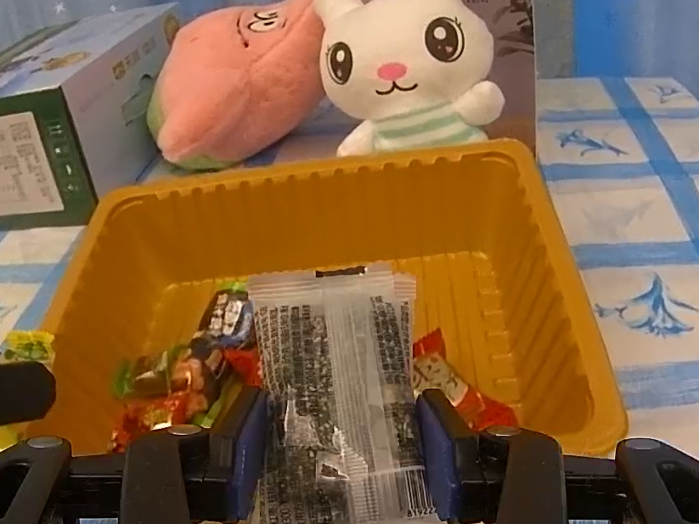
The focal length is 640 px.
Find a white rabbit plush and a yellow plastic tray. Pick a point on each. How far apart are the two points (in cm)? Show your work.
White rabbit plush: pixel (407, 60), depth ≈ 39.5 cm
Yellow plastic tray: pixel (468, 221), depth ≈ 38.6 cm
Difference in the image plane ≈ 11.0 cm
Depth difference = 39.5 - 38.6 = 0.9 cm
Total distance = sqrt(difference in the image plane^2 + depth difference^2) = sqrt(11.0^2 + 0.9^2) = 11.0 cm
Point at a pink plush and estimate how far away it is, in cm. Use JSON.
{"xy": [237, 83], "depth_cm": 49.9}
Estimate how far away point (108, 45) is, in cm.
53.7
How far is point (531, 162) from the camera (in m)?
0.35
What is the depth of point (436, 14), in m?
0.39
